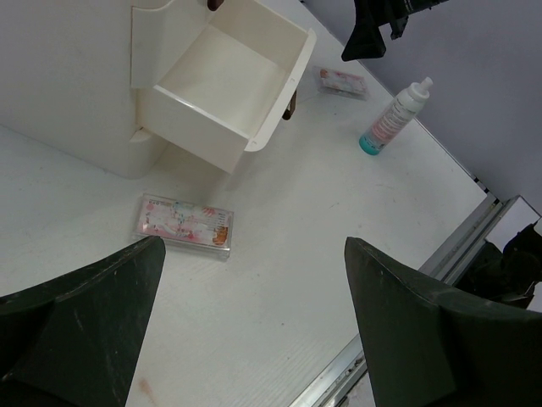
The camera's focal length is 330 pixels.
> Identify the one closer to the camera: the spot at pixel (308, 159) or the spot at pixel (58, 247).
The spot at pixel (58, 247)
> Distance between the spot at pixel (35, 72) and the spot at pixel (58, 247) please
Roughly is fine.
18 cm
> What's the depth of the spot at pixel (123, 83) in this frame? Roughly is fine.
29 cm
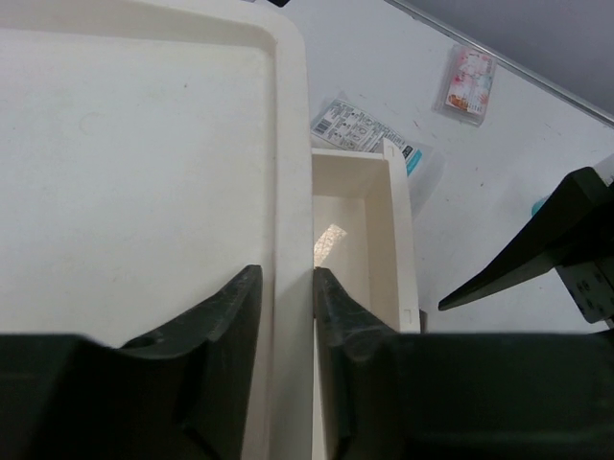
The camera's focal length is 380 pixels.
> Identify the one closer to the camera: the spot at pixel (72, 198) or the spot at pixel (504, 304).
The spot at pixel (72, 198)
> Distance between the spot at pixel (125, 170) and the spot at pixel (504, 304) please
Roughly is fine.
40 cm
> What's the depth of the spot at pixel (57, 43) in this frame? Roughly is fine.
18 cm
